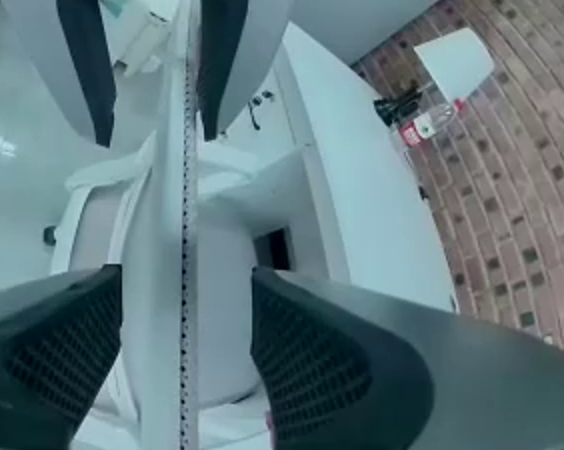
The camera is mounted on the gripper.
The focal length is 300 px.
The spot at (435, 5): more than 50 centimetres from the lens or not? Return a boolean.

true

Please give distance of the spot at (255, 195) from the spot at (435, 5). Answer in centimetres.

~113.3 centimetres

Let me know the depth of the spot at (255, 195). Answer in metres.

~0.872 metres

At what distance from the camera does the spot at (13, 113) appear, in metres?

~0.669 metres

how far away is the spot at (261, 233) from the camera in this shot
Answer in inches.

~52.4 inches

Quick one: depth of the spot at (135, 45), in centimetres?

~94.8 centimetres

